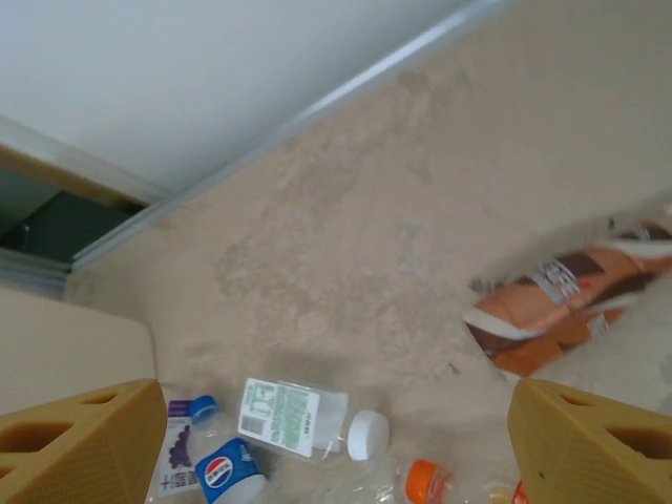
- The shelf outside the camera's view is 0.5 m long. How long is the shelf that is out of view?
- The shelf is 0.5 m long.
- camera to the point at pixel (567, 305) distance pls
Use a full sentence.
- The depth of the point at pixel (567, 305) is 0.255 m.
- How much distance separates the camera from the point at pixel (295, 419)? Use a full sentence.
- The image puts the point at pixel (295, 419) at a depth of 0.368 m.
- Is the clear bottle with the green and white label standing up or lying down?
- It is lying down on its side.
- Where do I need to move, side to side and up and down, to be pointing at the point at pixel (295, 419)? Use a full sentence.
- Lining the jaws up with the point at pixel (295, 419) requires a translation of 0.037 m left and 0.228 m down.
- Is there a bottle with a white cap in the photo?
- Yes, there is a clear bottle with a white cap.
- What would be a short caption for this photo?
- Plastic bottles and a crumpled wrapper on a worn surface
